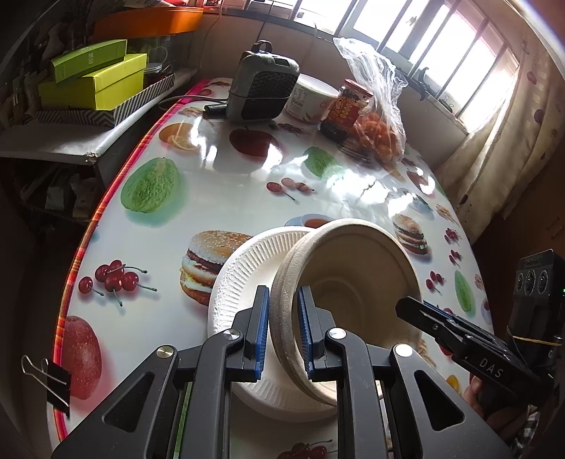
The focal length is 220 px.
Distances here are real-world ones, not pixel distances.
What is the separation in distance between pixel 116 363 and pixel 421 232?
47.9 cm

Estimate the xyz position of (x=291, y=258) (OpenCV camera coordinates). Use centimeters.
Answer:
(0.6, 1.2, 12.1)

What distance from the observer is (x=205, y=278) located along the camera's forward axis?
7.42 inches

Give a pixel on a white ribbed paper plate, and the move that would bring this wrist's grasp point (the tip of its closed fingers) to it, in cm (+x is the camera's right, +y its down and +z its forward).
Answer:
[244, 279], offset (-2.9, -0.1, 4.0)

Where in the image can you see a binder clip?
(53, 381)

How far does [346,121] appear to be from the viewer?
14.96 inches

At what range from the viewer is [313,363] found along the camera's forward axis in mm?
68

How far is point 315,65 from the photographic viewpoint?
1.614ft

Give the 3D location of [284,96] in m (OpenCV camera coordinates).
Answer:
(0.005, -0.245, 0.322)

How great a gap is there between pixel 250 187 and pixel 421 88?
71.2 centimetres

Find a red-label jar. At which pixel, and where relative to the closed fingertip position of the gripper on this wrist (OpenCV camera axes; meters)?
(348,106), offset (0.131, -0.289, 0.222)

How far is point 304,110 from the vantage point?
0.401 metres

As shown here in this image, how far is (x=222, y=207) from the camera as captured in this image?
0.235 meters

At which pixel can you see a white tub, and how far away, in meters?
(313, 99), 0.374 meters

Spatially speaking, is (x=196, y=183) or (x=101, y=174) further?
(x=101, y=174)

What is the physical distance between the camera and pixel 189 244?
20.0cm

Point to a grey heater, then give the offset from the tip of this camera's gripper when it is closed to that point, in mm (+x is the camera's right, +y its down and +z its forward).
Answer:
[261, 88], offset (-30, -266, 150)

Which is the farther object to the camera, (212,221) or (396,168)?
(396,168)

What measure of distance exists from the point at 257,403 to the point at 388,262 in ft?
0.495

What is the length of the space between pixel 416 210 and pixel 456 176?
20.66 inches

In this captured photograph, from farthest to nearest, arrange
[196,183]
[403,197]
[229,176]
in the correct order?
[403,197] → [229,176] → [196,183]

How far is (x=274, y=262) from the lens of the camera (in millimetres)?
192
